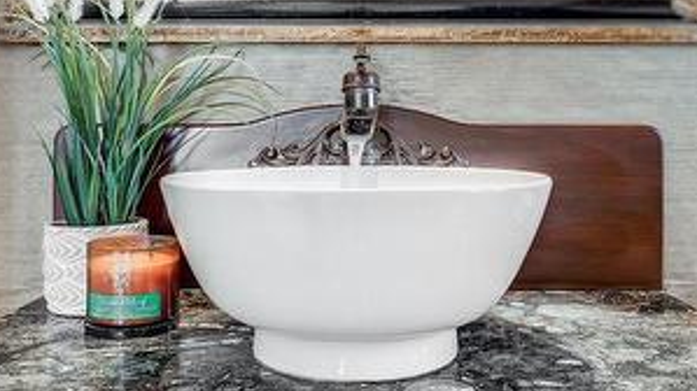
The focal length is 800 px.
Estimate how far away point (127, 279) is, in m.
0.794
